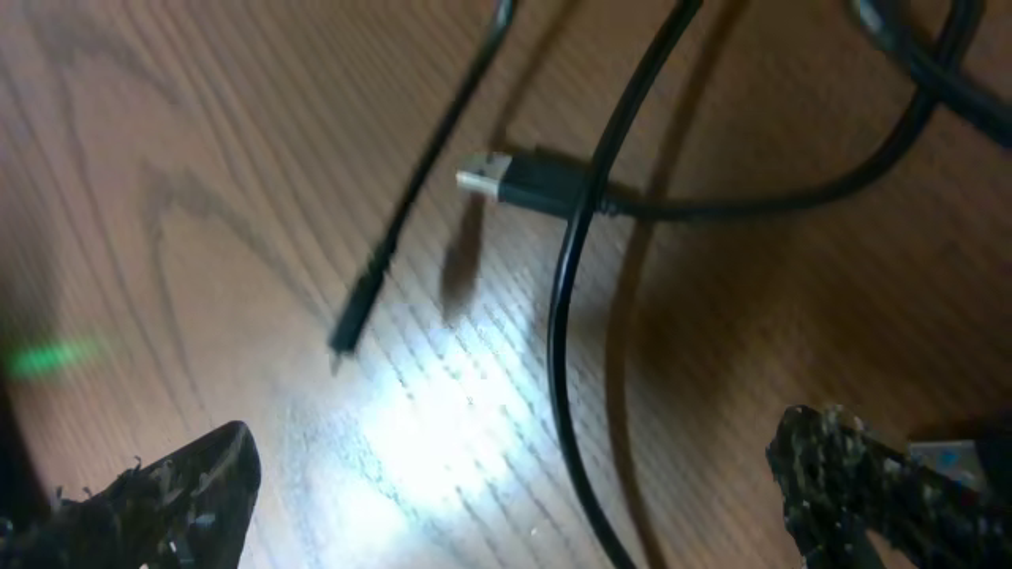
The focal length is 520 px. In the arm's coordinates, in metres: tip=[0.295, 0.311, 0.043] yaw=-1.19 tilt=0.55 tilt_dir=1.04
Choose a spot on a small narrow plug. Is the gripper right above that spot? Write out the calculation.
Small narrow plug: at (351, 329)
Going straight down, the gripper lands at: (567, 406)
Error right in the picture ≈ -0.074 m
Error up in the picture ≈ 0.019 m
Picture right, in the arm's axes = (cos(yaw), sin(yaw)) = (cos(-1.19), sin(-1.19)) = (0.372, -0.928)
Picture up, in the arm's axes = (-sin(yaw), cos(yaw)) = (0.928, 0.372)
Move = error right × picture right + error up × picture up = -0.074 × (0.372, -0.928) + 0.019 × (0.928, 0.372) = (-0.010, 0.076) m
Goal = tip + move = (0.295, 0.311) + (-0.010, 0.076) = (0.285, 0.387) m
Distance to move = √((-0.010)² + 0.076²) = 0.077 m
Lined up (within 0.02 m)? 0.077 ≥ 0.02, so no
